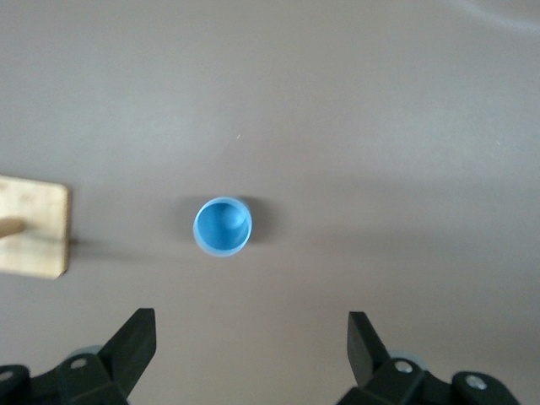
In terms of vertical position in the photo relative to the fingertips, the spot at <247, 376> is further down.
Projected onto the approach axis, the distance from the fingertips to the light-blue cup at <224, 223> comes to 388 mm.
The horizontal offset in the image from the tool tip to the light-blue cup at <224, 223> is 72 mm left.
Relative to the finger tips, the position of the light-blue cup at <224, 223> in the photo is higher.
